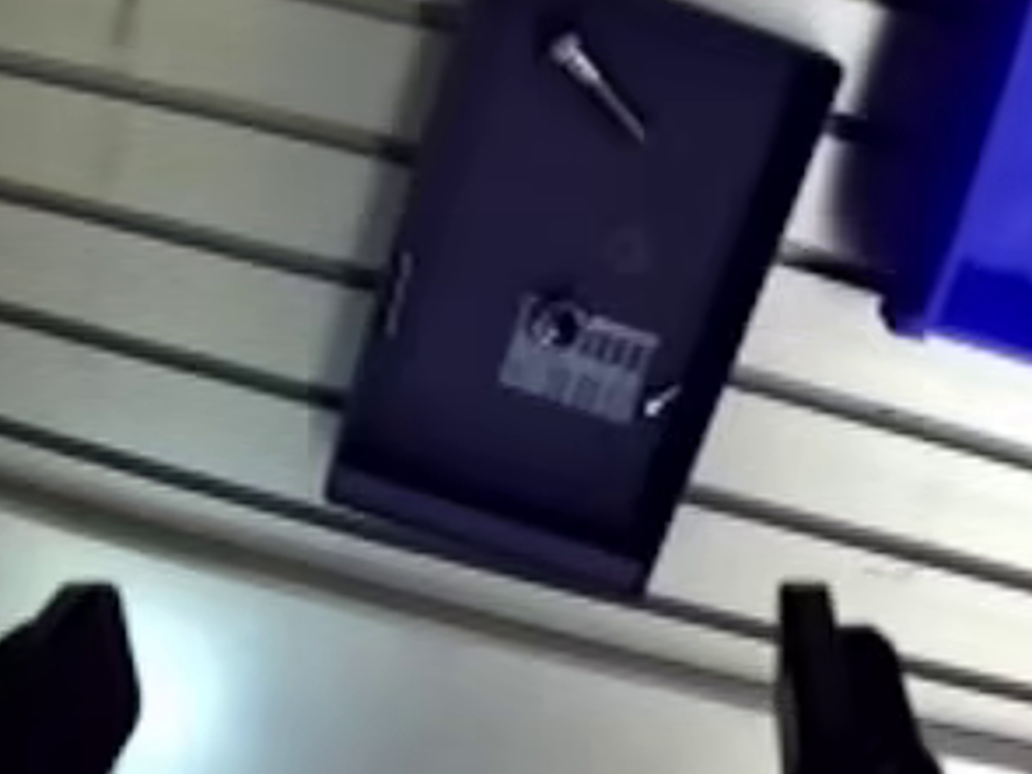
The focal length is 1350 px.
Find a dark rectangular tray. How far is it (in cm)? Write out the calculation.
Position in the image: (589, 232)
Endpoints: (485, 547), (666, 3)
Size in the image = sqrt((666 - 485)^2 + (547 - 3)^2) = 573 px
True size ≈ 20.7 cm
Distance = focal length * true size / size in the image = 1350 * 20.7 / 573 = 48.8 cm
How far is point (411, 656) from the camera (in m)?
0.532
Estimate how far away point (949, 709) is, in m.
0.554
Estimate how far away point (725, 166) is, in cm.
46.3
